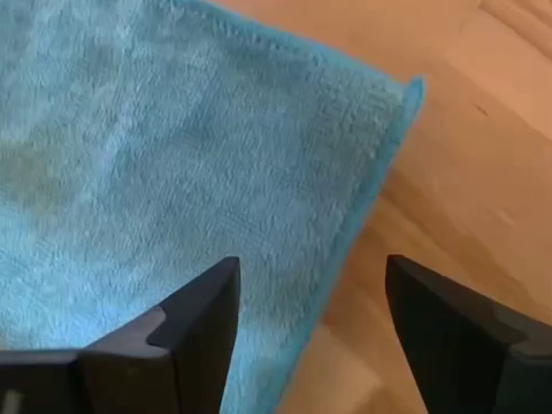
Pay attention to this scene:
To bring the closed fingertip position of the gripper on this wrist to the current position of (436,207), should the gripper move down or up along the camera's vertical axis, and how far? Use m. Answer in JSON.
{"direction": "up", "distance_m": 0.019}

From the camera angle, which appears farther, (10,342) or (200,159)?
(10,342)

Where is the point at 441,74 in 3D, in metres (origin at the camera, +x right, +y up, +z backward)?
(0.050, 0.040, -0.113)

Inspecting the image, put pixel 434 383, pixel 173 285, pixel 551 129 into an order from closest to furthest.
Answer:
pixel 434 383 < pixel 551 129 < pixel 173 285

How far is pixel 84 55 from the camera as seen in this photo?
0.140 m

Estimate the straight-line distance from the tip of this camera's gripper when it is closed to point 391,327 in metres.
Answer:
0.033

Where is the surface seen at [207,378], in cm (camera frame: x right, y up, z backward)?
(-1.4, -3.5, -7.5)

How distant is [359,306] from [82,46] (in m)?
0.137

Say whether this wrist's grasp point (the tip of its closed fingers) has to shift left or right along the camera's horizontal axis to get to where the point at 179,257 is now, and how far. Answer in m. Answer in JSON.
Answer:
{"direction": "left", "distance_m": 0.047}

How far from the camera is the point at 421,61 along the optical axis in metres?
0.114

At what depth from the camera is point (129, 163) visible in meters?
0.137

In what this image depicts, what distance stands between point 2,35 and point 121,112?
62 millimetres

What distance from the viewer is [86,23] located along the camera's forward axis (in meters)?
0.139

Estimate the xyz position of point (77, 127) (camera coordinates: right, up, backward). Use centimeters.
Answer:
(-7.5, 3.0, -14.2)

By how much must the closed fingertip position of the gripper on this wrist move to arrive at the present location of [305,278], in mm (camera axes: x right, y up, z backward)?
(-2, -5, -15)

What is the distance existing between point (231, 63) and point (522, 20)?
8.9 cm

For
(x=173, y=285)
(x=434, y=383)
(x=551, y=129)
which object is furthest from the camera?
(x=173, y=285)

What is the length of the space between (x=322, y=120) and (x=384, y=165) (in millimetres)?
25

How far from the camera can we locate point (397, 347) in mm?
119

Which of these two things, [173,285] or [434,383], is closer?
[434,383]

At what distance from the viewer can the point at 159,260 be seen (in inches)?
5.36

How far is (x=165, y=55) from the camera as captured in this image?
0.132 m

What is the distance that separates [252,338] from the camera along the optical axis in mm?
129

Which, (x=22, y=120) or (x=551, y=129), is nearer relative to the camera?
(x=551, y=129)

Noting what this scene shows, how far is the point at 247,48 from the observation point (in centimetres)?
12.6

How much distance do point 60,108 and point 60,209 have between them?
0.039 m

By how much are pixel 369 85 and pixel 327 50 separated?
0.059 ft
